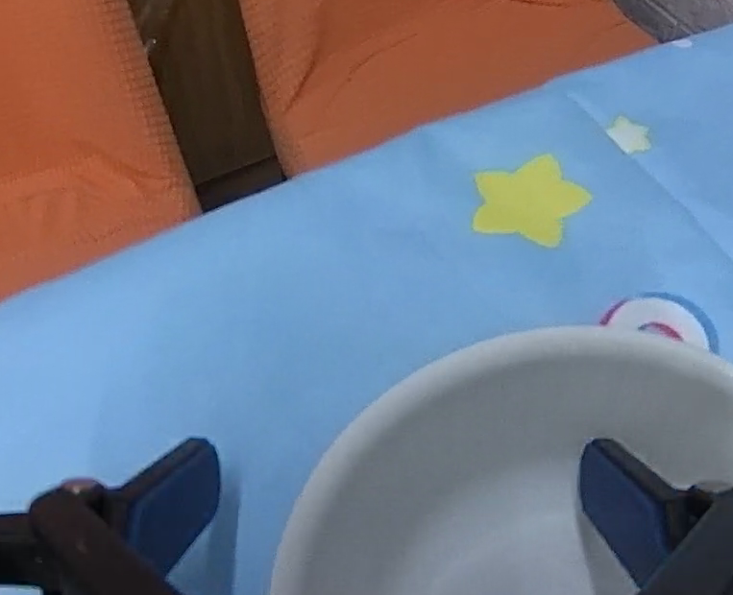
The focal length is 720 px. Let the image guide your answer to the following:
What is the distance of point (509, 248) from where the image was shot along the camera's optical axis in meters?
0.216

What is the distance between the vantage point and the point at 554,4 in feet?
2.321

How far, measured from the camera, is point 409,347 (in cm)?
19.8

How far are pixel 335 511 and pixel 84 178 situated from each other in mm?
526

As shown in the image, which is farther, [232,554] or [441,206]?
[441,206]

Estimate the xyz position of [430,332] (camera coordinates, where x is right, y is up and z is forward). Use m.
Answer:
(0.018, -0.010, 0.201)

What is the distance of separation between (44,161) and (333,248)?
1.504 ft

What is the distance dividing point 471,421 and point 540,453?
0.89 inches

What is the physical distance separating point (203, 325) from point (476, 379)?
0.312 ft

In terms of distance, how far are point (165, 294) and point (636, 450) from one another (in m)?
0.141

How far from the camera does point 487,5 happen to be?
703mm

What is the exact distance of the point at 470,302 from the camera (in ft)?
0.675

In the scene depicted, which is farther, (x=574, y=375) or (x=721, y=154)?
(x=721, y=154)

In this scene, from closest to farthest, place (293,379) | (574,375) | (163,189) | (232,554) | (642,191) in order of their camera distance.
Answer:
(574,375) < (232,554) < (293,379) < (642,191) < (163,189)

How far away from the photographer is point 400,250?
0.218 meters

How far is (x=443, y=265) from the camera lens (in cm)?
21.4

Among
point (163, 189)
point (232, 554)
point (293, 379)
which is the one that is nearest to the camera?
point (232, 554)

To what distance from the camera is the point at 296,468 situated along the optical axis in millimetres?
180

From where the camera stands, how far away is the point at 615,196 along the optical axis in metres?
0.225

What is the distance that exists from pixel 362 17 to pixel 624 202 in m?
0.504

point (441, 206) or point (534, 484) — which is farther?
point (441, 206)

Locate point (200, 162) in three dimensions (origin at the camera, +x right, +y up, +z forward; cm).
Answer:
(-22.1, 17.7, 92.0)

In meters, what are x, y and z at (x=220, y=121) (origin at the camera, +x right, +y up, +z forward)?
(-0.190, 0.225, 0.889)
